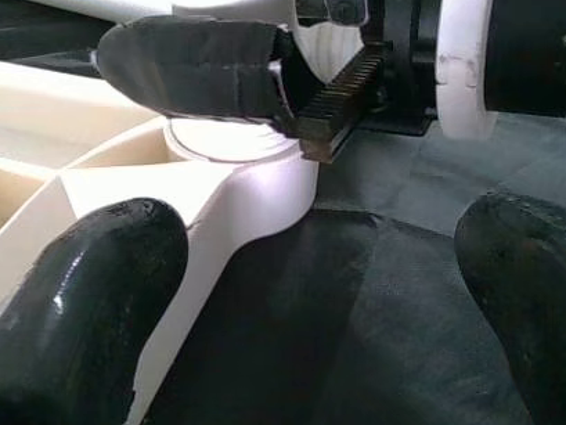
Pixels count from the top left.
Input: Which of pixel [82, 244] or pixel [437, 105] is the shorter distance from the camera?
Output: pixel [82, 244]
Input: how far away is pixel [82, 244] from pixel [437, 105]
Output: roughly 9 centimeters
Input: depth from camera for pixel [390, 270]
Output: roughly 20 centimeters
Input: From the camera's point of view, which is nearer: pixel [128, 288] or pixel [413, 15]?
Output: pixel [128, 288]
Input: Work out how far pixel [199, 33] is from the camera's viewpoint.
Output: roughly 13 centimeters
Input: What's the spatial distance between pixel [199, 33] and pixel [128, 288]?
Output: roughly 8 centimeters
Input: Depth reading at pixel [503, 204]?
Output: roughly 9 centimeters
